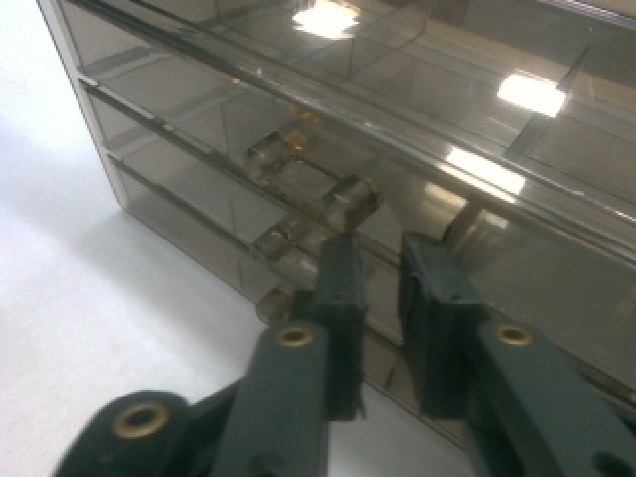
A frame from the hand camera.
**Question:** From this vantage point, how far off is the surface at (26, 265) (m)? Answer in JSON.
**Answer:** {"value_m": 0.194}

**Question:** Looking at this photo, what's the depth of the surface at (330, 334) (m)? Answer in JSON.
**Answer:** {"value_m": 0.072}

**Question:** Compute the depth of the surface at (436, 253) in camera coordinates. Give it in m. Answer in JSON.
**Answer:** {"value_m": 0.085}

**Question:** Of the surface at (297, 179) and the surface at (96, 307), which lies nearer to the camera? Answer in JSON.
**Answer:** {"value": "surface at (297, 179)"}

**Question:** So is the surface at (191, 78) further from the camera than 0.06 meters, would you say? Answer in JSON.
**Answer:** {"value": true}

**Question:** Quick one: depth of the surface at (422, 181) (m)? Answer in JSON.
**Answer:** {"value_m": 0.079}

